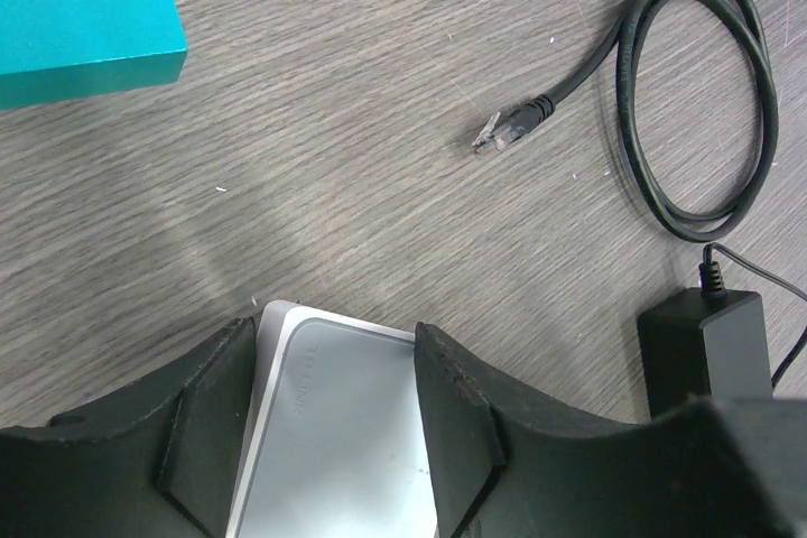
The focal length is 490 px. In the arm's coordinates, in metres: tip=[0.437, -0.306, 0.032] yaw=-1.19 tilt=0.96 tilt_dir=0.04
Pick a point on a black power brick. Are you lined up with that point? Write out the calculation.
Black power brick: at (703, 348)
Where the gripper would land, going straight down: (332, 330)
Offset right in the picture ≈ 0.169 m
Offset up in the picture ≈ -0.015 m
Picture right, in the arm's axes = (cos(yaw), sin(yaw)) = (cos(-1.19), sin(-1.19)) = (0.372, -0.928)
Picture up, in the arm's axes = (-sin(yaw), cos(yaw)) = (0.928, 0.372)
Move = offset right · picture right + offset up · picture up = 0.169 · (0.372, -0.928) + (-0.015) · (0.928, 0.372) = (0.049, -0.162) m
Goal = tip + move = (0.437, -0.306) + (0.049, -0.162) = (0.486, -0.468) m
Distance to move = √(0.049² + (-0.162)²) = 0.169 m
Lined up (within 0.02 m)? 0.169 ≥ 0.02, so no
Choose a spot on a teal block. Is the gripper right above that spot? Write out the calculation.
Teal block: at (56, 45)
Where the gripper would land, going straight down: (332, 330)
Offset right in the picture ≈ -0.073 m
Offset up in the picture ≈ 0.068 m
Picture right, in the arm's axes = (cos(yaw), sin(yaw)) = (cos(-1.19), sin(-1.19)) = (0.372, -0.928)
Picture up, in the arm's axes = (-sin(yaw), cos(yaw)) = (0.928, 0.372)
Move = offset right · picture right + offset up · picture up = -0.073 · (0.372, -0.928) + 0.068 · (0.928, 0.372) = (0.036, 0.093) m
Goal = tip + move = (0.437, -0.306) + (0.036, 0.093) = (0.473, -0.213) m
Distance to move = √(0.036² + 0.093²) = 0.100 m
Lined up (within 0.02 m)? 0.100 ≥ 0.02, so no
